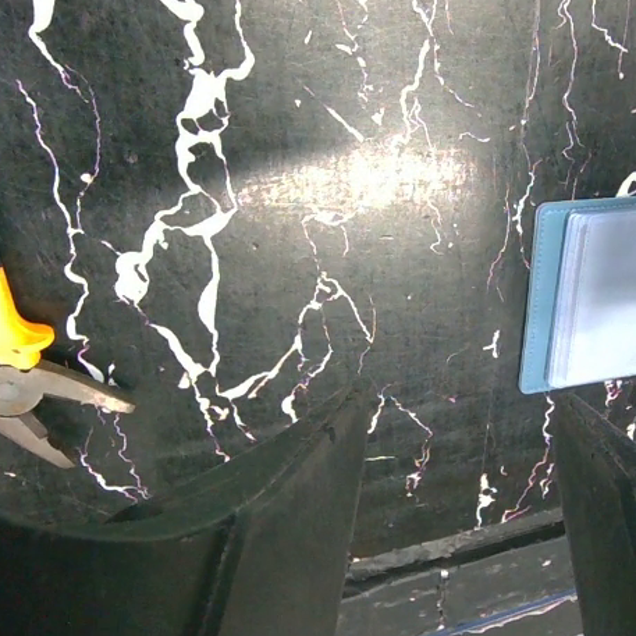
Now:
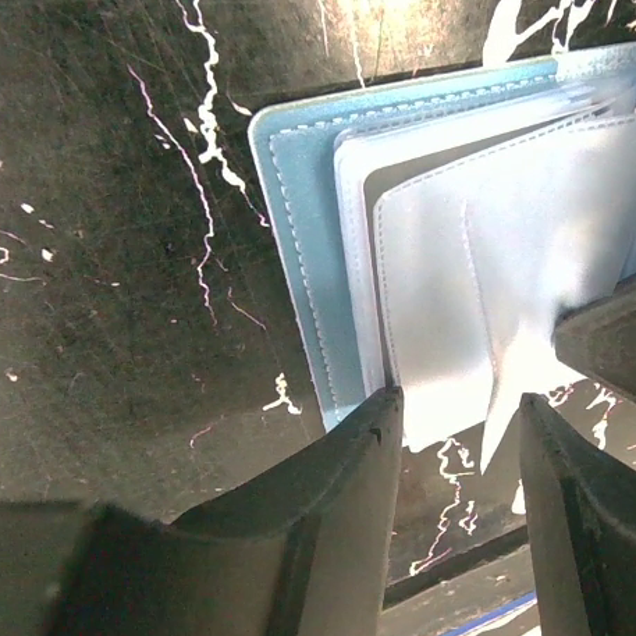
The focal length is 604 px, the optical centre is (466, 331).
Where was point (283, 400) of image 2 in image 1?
[493, 346]
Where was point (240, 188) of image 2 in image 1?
[520, 233]
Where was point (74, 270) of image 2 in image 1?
[454, 254]
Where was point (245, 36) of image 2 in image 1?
[543, 179]
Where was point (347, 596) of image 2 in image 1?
on the gripper
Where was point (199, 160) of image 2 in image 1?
[512, 219]
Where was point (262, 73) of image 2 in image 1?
[543, 192]
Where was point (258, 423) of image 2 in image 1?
[478, 357]
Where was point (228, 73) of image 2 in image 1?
[533, 190]
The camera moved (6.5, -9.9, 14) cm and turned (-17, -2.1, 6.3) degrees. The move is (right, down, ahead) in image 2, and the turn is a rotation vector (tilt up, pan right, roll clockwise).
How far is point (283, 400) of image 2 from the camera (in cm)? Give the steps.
In image 1: (493, 346)
Lens distortion: small
With the camera's turn undone = (493, 346) rotated by (17, 2.1, -6.3) degrees = (508, 158)
Shift in y = 158 - 400 = -242 px
Pixels from centre = 158 - 331 = -173 px
Depth = (focal length × move down - pixels from centre × move ahead) / shift = (604 × (-9.9) - (-173) × 14) / (-242) = (-5979.6 - (-2422)) / (-242) = -3557.6 / (-242) = 14.7 cm
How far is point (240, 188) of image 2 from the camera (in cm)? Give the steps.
In image 1: (520, 233)
Lens distortion: small
With the camera's turn undone = (520, 233) rotated by (17, 2.1, -6.3) degrees = (526, 26)
Shift in x = 526 - 240 = 286 px
Pixels from centre = 526 - 466 = 60 px
Depth = (focal length × move right - pixels from centre × move ahead) / shift = (604 × 6.5 - 60 × 14) / 286 = (3926 - 840) / 286 = 3086 / 286 = 10.8 cm
